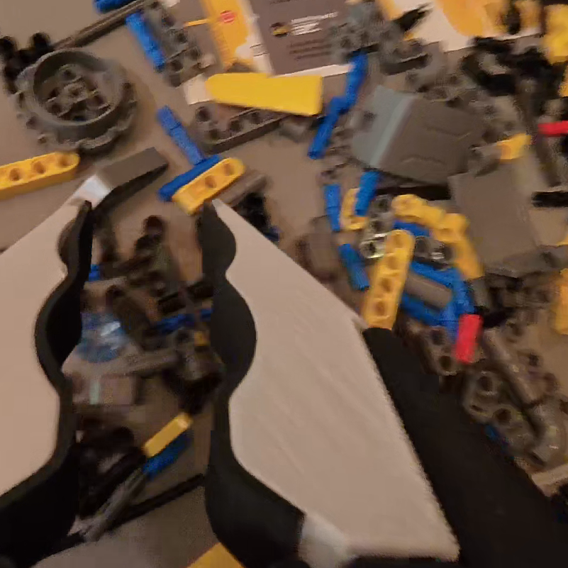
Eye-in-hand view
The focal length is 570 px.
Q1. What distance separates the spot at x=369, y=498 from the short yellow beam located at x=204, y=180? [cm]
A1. The distance separating the spot at x=369, y=498 and the short yellow beam located at x=204, y=180 is roughly 13.2 cm.

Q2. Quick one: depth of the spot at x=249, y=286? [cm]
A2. The estimated depth of the spot at x=249, y=286 from the camera is 10.5 cm.

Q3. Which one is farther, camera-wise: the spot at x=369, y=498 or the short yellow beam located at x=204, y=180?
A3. Out of the spot at x=369, y=498 and the short yellow beam located at x=204, y=180, the one further from the camera is the short yellow beam located at x=204, y=180.

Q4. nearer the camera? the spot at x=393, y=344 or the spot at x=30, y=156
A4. Looking at the spot at x=393, y=344 and the spot at x=30, y=156, what sits nearer the lens is the spot at x=393, y=344.

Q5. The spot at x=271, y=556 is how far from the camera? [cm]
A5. Relative to the camera, the spot at x=271, y=556 sits at a depth of 7.3 cm.

